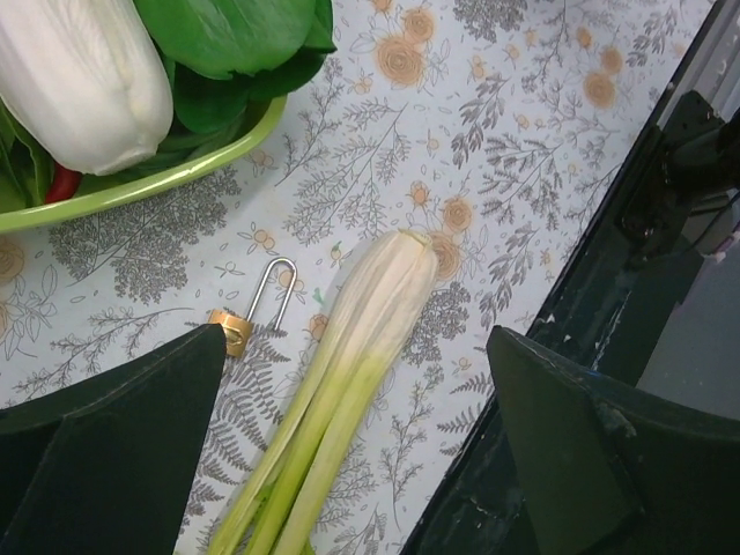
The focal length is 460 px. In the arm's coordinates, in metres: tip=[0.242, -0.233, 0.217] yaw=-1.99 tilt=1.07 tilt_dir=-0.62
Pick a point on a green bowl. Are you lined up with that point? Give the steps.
Green bowl: at (96, 197)
Spot straight below the gripper: (271, 345)
Gap right in the image ≈ -0.104 m
Gap up in the image ≈ 0.073 m
Image right, in the arm's axes = (cos(yaw), sin(yaw)) = (cos(-1.99), sin(-1.99)) = (-0.407, -0.913)
Image up, in the arm's axes = (-sin(yaw), cos(yaw)) = (0.913, -0.407)
Move = gap right × image right + gap up × image up = -0.104 × (-0.407, -0.913) + 0.073 × (0.913, -0.407) = (0.109, 0.065) m
Goal = tip + move = (0.242, -0.233) + (0.109, 0.065) = (0.351, -0.168) m
Length of the move = √(0.109² + 0.065²) = 0.127 m
Lined up (within 0.02 m)? 0.127 ≥ 0.02, so no
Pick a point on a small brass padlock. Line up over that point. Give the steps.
Small brass padlock: at (237, 328)
Spot straight below the gripper: (271, 345)
Gap right in the image ≈ -0.025 m
Gap up in the image ≈ 0.011 m
Image right, in the arm's axes = (cos(yaw), sin(yaw)) = (cos(-1.99), sin(-1.99)) = (-0.407, -0.913)
Image up, in the arm's axes = (-sin(yaw), cos(yaw)) = (0.913, -0.407)
Move = gap right × image right + gap up × image up = -0.025 × (-0.407, -0.913) + 0.011 × (0.913, -0.407) = (0.020, 0.018) m
Goal = tip + move = (0.242, -0.233) + (0.020, 0.018) = (0.262, -0.215) m
Length of the move = √(0.020² + 0.018²) = 0.027 m
Lined up before the move (within 0.02 m)? 0.027 ≥ 0.02, so no
